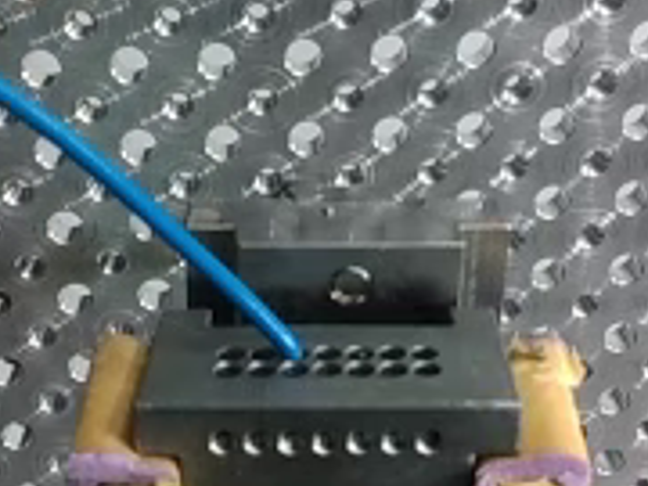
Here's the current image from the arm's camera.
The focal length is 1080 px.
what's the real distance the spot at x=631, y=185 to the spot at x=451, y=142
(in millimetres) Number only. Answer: 49
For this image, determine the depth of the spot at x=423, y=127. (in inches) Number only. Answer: 10.5
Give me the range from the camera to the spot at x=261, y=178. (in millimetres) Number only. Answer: 273
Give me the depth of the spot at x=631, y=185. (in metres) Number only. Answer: 0.279
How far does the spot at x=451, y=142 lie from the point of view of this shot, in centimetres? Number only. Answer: 27.0
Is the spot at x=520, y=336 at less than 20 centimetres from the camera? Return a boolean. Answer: False
